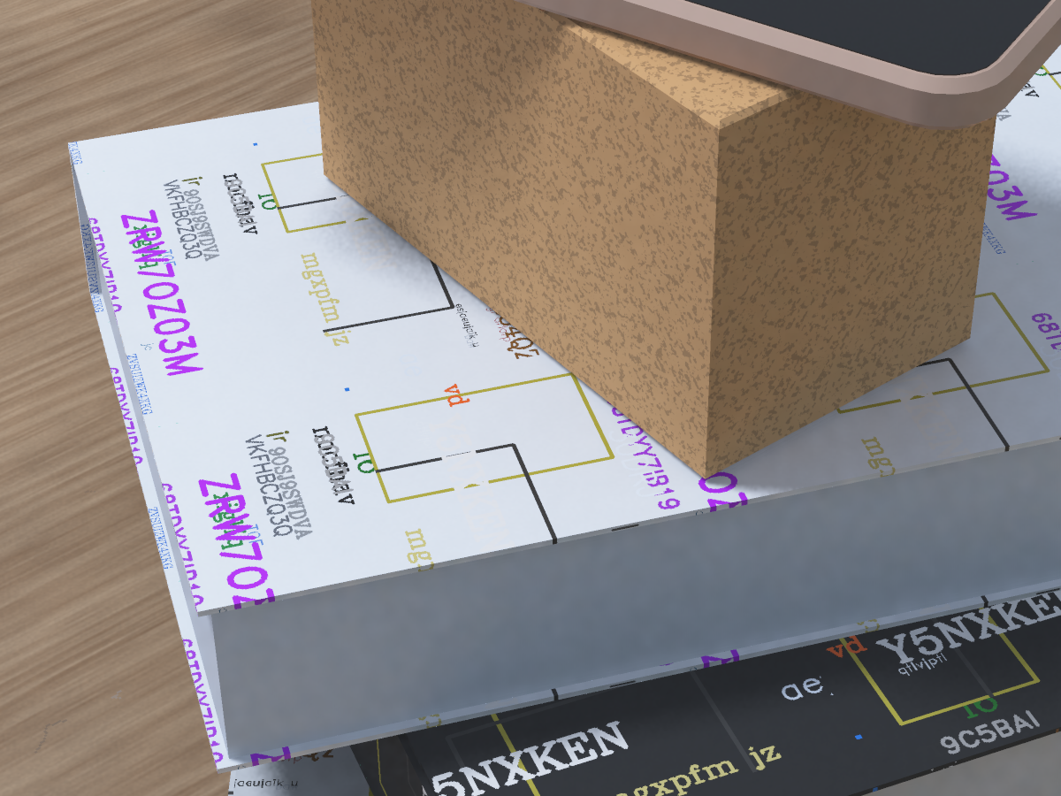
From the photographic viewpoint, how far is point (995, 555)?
0.408 meters

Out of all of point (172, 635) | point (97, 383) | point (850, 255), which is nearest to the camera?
point (850, 255)

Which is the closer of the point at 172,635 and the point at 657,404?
the point at 657,404

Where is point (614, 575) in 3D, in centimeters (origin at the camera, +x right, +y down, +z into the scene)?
(1.2, 2.6, 38.7)

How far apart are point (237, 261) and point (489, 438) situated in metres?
0.061

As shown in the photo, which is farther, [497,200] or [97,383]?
[97,383]

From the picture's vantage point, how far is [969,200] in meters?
0.391

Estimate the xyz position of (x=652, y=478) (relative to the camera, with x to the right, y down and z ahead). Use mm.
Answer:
(18, 12, 387)

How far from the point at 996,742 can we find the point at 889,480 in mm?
42

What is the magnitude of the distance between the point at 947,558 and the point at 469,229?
0.294 feet

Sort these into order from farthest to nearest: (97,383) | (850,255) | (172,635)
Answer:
(97,383) → (172,635) → (850,255)

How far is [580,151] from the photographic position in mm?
377

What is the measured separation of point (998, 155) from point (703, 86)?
0.113 m

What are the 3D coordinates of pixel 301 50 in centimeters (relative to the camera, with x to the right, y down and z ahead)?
(-5.3, -8.1, 61.6)

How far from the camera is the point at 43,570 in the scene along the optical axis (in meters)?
0.479

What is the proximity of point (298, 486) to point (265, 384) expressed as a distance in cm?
2.5

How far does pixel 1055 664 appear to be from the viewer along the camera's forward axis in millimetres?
403

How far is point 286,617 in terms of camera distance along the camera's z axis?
1.227 ft

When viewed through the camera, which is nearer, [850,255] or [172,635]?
[850,255]

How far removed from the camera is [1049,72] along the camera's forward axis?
471 millimetres

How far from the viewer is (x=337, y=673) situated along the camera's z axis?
0.384 meters

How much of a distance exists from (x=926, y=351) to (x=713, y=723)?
0.066 meters

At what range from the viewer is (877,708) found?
0.396m
